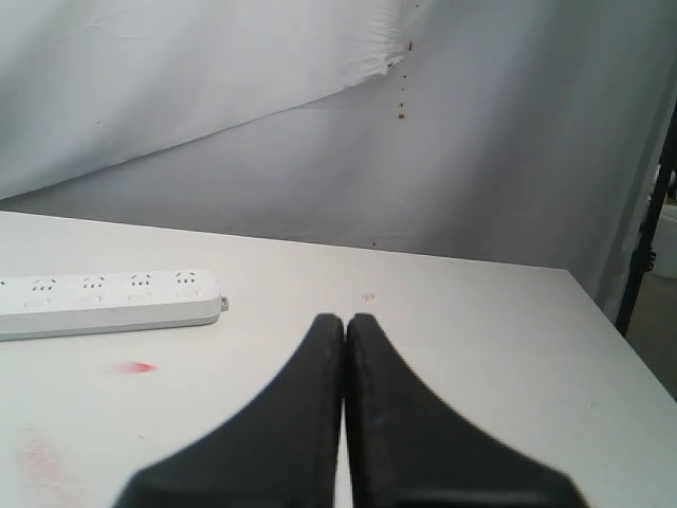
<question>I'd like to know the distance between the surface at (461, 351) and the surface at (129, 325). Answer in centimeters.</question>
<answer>31.5 centimeters</answer>
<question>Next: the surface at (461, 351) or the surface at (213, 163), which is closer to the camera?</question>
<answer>the surface at (461, 351)</answer>
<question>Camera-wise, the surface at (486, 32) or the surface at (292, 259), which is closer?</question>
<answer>the surface at (292, 259)</answer>
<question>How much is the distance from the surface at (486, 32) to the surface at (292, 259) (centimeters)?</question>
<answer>50.8 centimeters</answer>
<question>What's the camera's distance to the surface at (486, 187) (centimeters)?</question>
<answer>95.1 centimeters</answer>
